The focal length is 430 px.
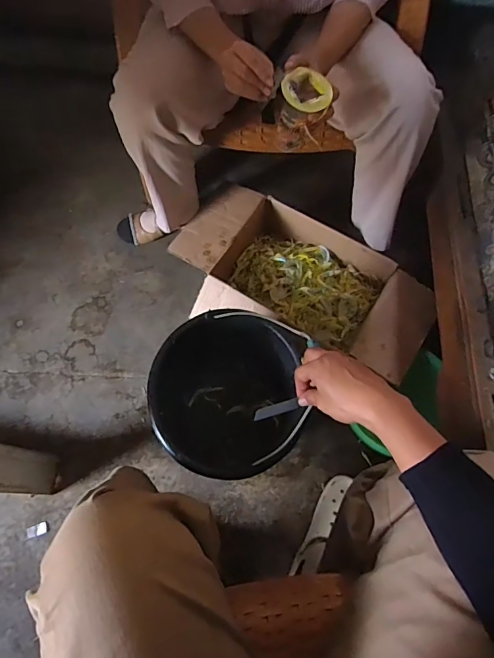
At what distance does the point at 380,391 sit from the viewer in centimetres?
43.7

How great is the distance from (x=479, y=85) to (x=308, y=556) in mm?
902

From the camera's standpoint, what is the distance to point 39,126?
998 mm

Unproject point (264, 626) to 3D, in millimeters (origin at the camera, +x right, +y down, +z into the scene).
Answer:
(20, 346, 496)

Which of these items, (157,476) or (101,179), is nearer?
(157,476)

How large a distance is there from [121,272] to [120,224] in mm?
124

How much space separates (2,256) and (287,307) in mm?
710

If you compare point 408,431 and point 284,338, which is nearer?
point 408,431

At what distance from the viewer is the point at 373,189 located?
81.2cm

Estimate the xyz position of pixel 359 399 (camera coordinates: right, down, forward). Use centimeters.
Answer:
(11.3, 7.1, 43.2)

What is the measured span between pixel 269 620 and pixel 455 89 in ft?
3.031

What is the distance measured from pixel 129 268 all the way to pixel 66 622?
0.786 m

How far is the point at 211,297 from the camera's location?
0.893m

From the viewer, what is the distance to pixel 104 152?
40.99 inches

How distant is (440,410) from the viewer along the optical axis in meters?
0.715

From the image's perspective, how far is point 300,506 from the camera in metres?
0.844

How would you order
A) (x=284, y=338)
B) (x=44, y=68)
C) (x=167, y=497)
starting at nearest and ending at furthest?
1. (x=167, y=497)
2. (x=284, y=338)
3. (x=44, y=68)

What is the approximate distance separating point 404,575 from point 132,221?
90.0cm

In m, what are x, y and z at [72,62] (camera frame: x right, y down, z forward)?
(-0.383, -0.586, 0.941)

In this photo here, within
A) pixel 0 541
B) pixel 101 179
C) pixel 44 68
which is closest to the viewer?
pixel 0 541

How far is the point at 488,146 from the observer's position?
0.736 metres

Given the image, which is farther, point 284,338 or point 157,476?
point 157,476

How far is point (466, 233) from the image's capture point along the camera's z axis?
28.73 inches
